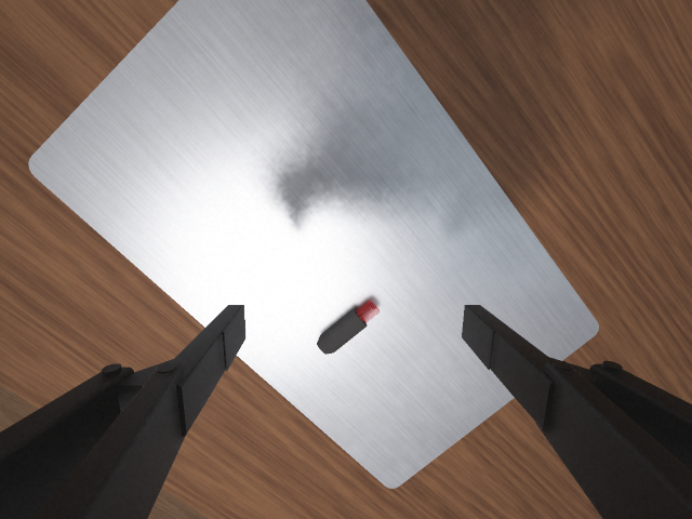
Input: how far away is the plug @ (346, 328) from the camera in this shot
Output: 0.256 metres.
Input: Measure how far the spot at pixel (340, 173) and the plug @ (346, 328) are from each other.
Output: 0.118 metres.
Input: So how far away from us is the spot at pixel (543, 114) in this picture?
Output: 0.243 metres.
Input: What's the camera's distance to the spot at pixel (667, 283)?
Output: 0.285 metres.
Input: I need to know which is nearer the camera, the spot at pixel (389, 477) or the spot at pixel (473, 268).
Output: The spot at pixel (473, 268).
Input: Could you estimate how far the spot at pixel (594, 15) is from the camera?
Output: 0.230 metres.
